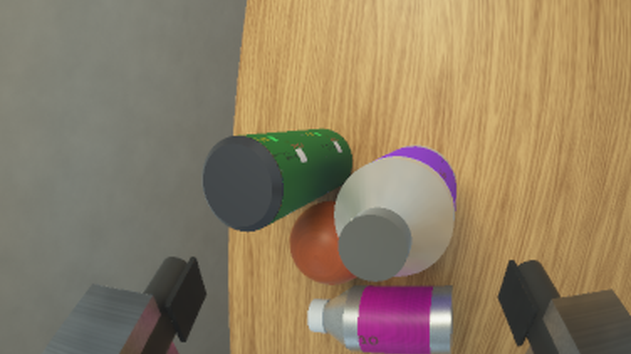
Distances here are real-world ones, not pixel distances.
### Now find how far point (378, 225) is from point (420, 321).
5.6 inches

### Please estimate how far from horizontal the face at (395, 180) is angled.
57 deg

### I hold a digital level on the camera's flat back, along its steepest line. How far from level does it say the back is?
24 deg

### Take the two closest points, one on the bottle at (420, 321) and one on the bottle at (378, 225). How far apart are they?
1.8 inches

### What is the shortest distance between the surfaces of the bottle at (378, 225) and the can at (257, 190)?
0.8 inches

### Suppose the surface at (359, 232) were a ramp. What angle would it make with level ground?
0 deg

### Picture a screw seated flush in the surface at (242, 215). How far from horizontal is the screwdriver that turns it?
90 deg

